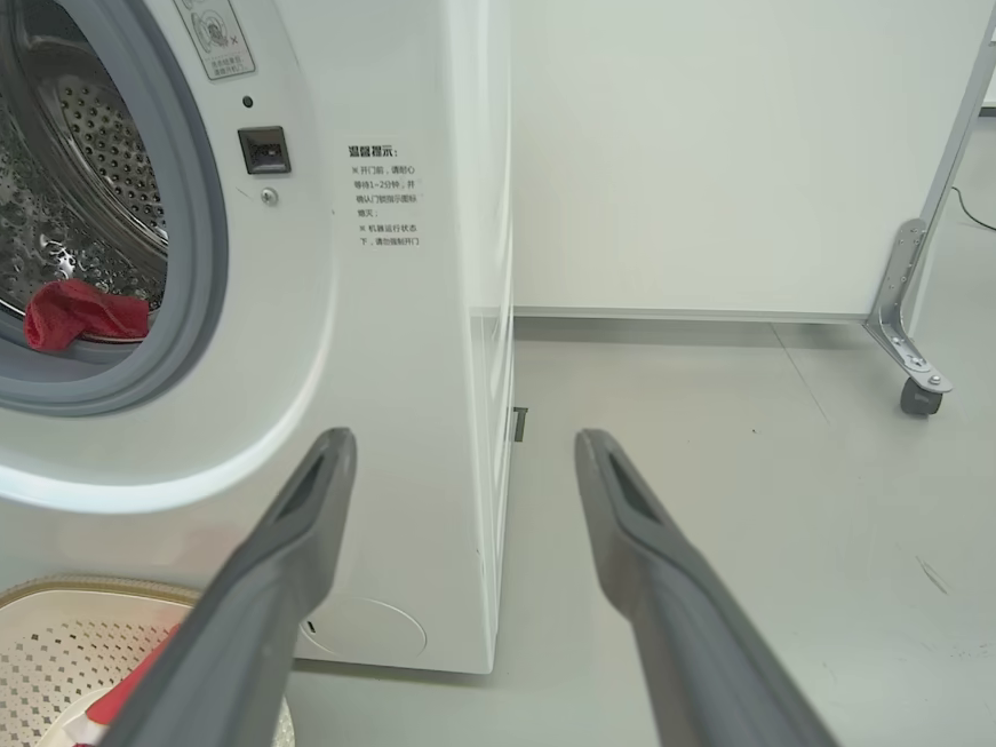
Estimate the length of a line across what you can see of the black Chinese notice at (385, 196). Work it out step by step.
Real span ≈ 3.0 cm
Edge pixels: (354, 198), (419, 194)
Span in the image = sqrt((419 - 354)^2 + (198 - 194)^2) = 65 px
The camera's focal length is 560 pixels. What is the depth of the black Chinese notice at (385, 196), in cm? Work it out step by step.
Depth = focal length * real span / span in the image = 560 * 3.0 / 65 = 25.8 cm
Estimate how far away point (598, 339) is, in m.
0.994
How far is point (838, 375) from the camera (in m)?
0.849
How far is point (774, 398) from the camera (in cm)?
81.9
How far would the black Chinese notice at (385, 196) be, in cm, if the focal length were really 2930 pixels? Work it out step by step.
Depth = focal length * real span / span in the image = 2930 * 3.0 / 65 = 135.2 cm
